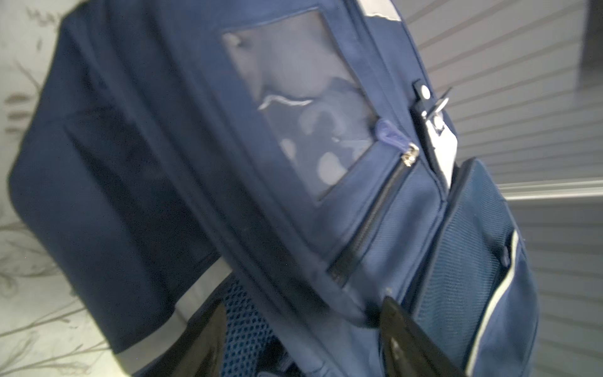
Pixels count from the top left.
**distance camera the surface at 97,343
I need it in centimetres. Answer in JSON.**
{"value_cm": 11.4}

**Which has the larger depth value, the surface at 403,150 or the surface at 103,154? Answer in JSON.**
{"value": "surface at 403,150"}

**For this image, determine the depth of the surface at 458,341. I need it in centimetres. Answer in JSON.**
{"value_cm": 15.1}

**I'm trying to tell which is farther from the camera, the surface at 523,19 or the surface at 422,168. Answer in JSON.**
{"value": "surface at 523,19"}

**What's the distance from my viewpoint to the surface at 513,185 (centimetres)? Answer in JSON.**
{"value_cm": 68.3}

